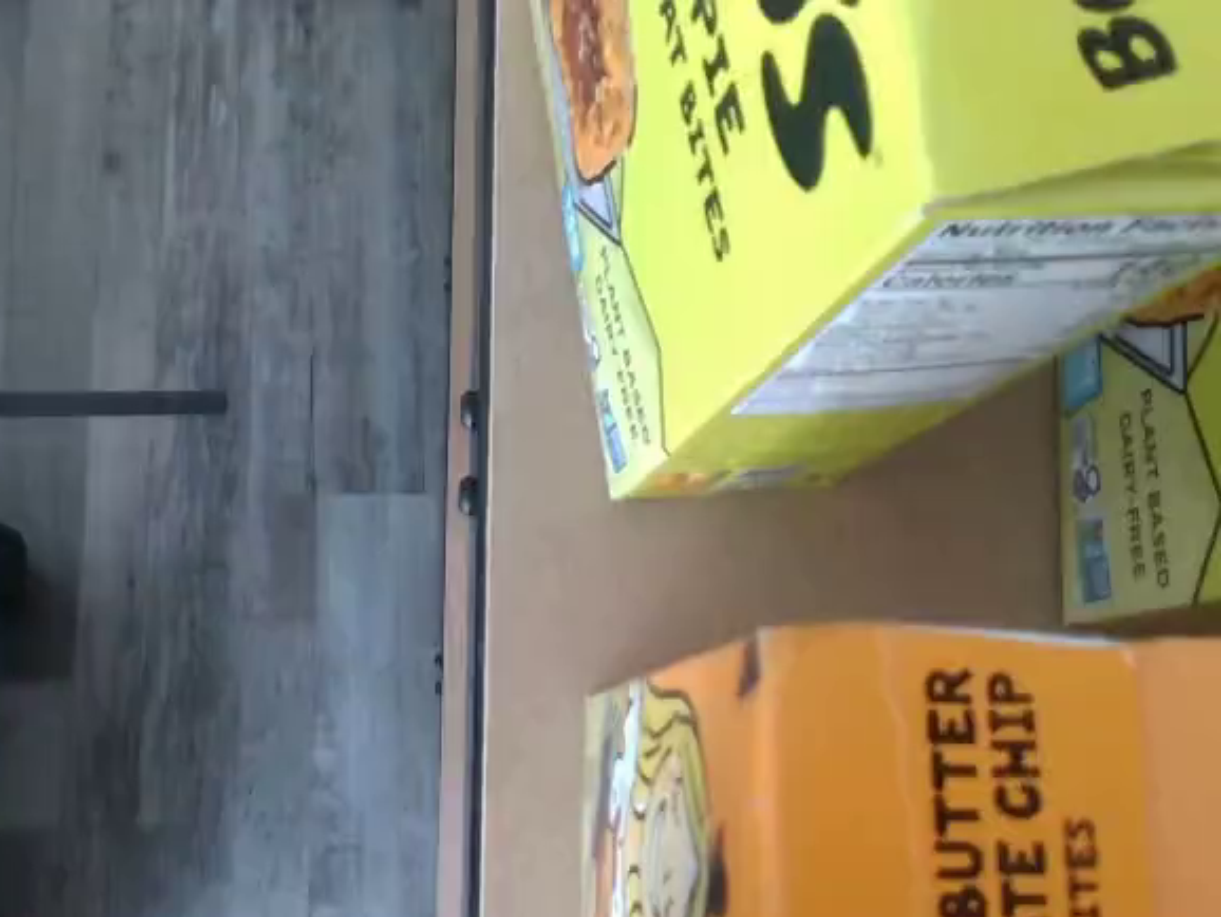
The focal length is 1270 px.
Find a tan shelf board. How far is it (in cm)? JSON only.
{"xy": [546, 613], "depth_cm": 26.6}
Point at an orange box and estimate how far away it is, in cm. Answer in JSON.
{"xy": [926, 827], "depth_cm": 11.4}
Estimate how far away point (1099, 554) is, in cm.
26.6
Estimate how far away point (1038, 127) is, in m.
0.126
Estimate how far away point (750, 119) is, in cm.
16.5
